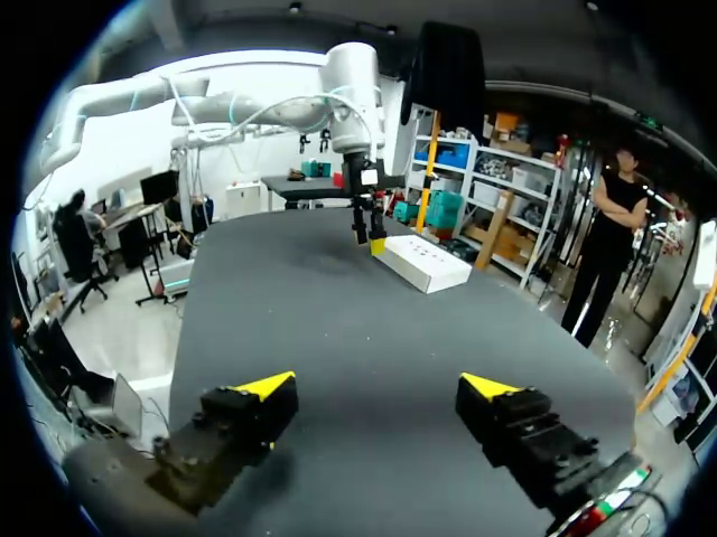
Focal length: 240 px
Let me know the depth of point (351, 276).
0.49 m, roughly.

Now determine: point (197, 394) or point (270, 209), which is farther from the camera?
I think point (270, 209).

Give me the range from the camera to point (295, 149).
Approximately 2.70 m.

